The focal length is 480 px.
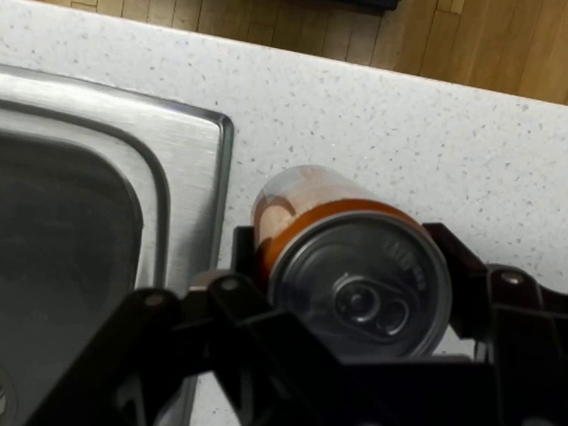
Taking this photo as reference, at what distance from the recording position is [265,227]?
156 millimetres

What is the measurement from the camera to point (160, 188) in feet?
0.94

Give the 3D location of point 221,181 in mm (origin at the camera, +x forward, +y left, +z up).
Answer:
(290, 38, 19)

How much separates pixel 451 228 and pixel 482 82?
93.8 cm

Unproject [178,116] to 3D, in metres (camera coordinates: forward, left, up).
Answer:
(0.279, 0.062, 0.057)

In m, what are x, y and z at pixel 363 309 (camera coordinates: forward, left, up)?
(0.134, -0.022, -0.026)

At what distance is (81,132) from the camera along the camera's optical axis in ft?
0.93

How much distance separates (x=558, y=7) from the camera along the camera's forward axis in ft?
3.60

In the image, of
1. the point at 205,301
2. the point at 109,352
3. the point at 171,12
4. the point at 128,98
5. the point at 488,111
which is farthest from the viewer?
the point at 171,12

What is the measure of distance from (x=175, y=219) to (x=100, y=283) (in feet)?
0.25

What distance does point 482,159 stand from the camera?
0.996ft

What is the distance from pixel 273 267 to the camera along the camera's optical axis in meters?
0.13

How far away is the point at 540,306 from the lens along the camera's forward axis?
0.12 metres

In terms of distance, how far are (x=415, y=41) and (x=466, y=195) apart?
900mm

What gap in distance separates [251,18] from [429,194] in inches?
35.46

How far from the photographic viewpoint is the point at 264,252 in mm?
138

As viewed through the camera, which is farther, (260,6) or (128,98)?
(260,6)

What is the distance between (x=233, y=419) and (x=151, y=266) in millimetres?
120

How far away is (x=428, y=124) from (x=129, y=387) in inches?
9.94

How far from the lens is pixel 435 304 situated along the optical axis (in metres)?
0.14

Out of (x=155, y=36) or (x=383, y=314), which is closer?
(x=383, y=314)

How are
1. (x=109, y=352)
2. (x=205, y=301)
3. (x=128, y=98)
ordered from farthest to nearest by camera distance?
(x=128, y=98)
(x=205, y=301)
(x=109, y=352)

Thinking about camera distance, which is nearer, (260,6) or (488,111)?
(488,111)
